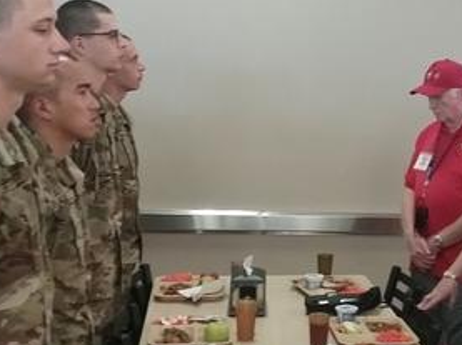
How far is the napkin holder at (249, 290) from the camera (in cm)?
285.4
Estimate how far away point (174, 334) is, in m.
2.494
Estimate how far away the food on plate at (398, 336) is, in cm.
253.1
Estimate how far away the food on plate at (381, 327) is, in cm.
268.9
